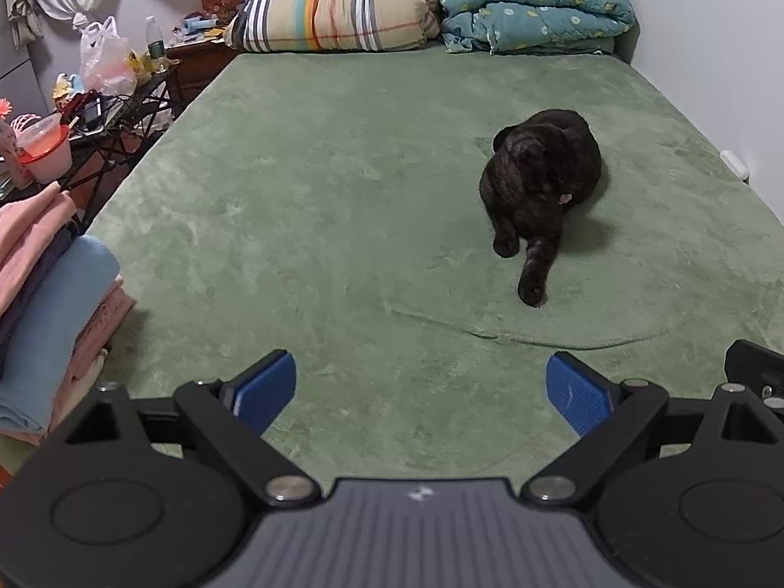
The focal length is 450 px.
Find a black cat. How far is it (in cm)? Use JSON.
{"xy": [539, 187], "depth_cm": 62.1}
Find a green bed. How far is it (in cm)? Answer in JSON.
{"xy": [316, 187], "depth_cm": 79.0}
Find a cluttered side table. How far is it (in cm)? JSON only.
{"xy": [95, 114], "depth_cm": 96.0}
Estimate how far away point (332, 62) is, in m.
1.313
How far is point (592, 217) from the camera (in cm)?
72.8
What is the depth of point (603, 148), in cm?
90.7
